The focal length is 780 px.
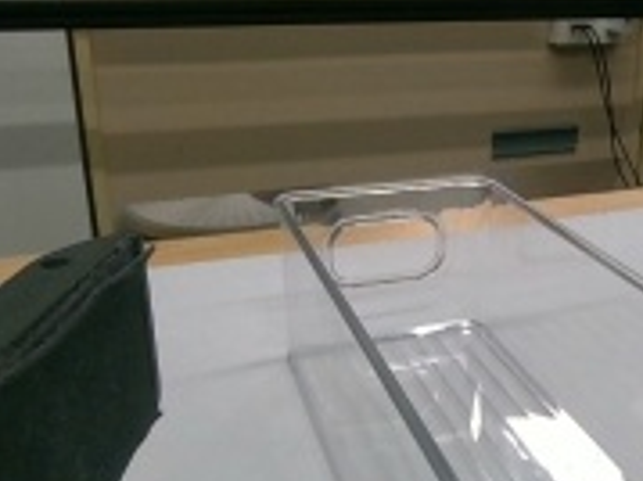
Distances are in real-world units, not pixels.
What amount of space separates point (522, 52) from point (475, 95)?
0.132 m

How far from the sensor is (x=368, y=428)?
0.213 m

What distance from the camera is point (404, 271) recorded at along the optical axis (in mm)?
350

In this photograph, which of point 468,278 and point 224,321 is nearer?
point 468,278

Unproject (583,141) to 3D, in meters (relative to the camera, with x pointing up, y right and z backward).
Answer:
(0.224, 0.595, -1.699)

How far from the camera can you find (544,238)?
0.294 metres

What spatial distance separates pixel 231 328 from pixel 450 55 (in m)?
1.269

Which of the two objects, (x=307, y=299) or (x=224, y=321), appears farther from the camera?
(x=224, y=321)

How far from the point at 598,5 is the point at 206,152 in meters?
0.768

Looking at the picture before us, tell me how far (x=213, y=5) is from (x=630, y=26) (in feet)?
3.165

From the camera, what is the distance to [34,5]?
1.061m

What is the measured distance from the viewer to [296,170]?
1588mm

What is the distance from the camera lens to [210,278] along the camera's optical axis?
17.30 inches

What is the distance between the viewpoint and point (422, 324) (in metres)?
0.361

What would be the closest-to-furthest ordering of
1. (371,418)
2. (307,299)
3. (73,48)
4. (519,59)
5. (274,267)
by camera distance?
1. (371,418)
2. (307,299)
3. (274,267)
4. (73,48)
5. (519,59)

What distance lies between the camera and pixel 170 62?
1441 millimetres

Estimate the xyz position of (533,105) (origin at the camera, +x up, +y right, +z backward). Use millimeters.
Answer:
(291, 459, -1632)

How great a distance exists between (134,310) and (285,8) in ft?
3.602

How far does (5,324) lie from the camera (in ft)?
0.253

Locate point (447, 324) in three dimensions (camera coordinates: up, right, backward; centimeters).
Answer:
(-3.9, 5.9, -36.2)

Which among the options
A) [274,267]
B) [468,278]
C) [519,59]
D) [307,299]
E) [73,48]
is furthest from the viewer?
[519,59]

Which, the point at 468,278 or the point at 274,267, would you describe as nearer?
the point at 468,278

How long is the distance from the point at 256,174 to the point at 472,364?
1265 mm
